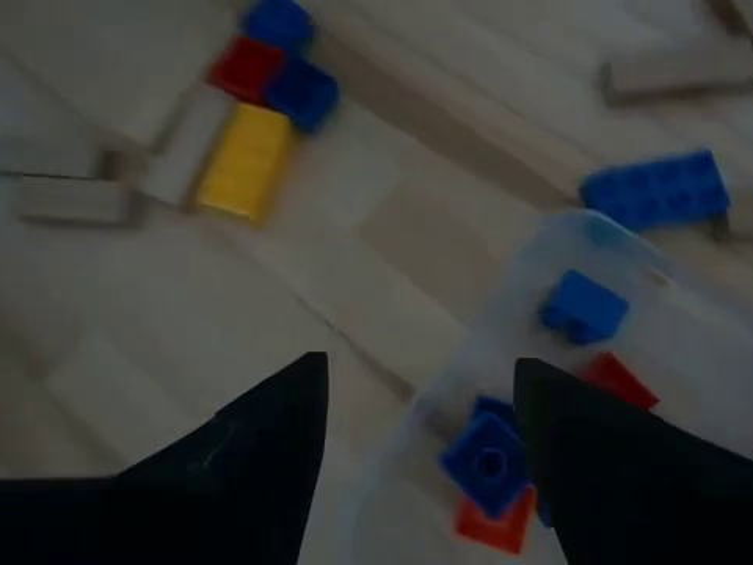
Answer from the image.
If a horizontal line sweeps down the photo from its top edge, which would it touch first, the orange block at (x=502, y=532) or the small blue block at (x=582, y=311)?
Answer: the small blue block
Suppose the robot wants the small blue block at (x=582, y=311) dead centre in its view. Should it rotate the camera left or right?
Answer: right
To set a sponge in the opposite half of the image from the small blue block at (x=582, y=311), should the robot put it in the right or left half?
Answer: left
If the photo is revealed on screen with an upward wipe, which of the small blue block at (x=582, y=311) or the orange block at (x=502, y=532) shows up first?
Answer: the orange block
